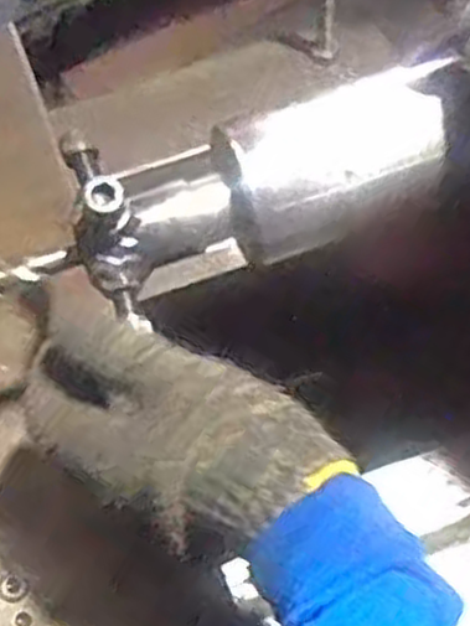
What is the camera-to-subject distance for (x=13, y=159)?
2.091ft

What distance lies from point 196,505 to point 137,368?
0.061 metres

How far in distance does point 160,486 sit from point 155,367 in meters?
0.048

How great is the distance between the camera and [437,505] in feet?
2.335

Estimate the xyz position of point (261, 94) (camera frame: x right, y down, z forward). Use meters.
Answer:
(0.018, -0.157, 0.725)

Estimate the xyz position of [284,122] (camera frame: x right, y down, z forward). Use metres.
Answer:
(0.022, -0.084, 0.443)

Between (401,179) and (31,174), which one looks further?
(31,174)

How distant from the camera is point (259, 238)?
17.97 inches

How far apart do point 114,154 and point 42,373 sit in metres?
0.308

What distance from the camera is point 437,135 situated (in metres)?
0.439

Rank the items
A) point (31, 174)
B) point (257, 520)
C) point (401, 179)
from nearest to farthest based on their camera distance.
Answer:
point (257, 520), point (401, 179), point (31, 174)

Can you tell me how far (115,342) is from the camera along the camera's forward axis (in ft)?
1.290

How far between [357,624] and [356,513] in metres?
0.045

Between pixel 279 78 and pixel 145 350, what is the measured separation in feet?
1.286

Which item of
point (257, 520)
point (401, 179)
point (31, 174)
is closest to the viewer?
point (257, 520)

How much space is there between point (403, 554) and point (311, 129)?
0.196 metres

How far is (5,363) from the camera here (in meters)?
0.562

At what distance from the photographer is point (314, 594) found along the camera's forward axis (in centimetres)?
33.6

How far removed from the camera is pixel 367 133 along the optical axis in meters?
0.439

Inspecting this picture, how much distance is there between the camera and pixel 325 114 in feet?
1.461

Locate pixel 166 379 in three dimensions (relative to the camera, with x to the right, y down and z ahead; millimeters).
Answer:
(-27, 27, 377)

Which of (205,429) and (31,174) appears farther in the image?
(31,174)
